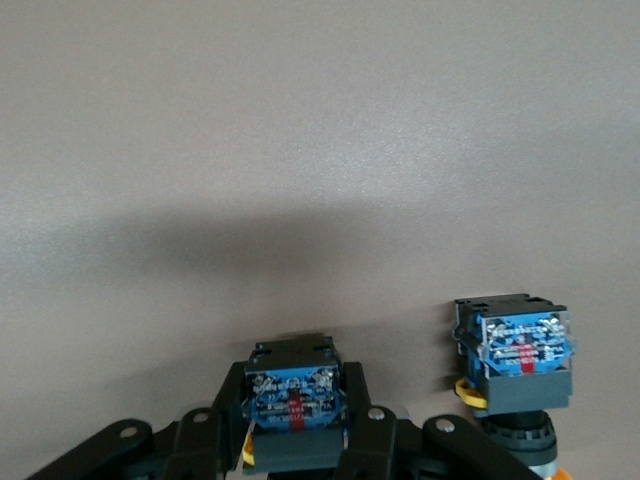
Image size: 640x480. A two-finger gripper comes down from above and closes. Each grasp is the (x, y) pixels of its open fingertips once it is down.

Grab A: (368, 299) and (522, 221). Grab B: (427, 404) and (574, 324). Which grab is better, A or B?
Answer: B

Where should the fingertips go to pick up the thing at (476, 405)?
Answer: [[400, 364], [597, 322]]

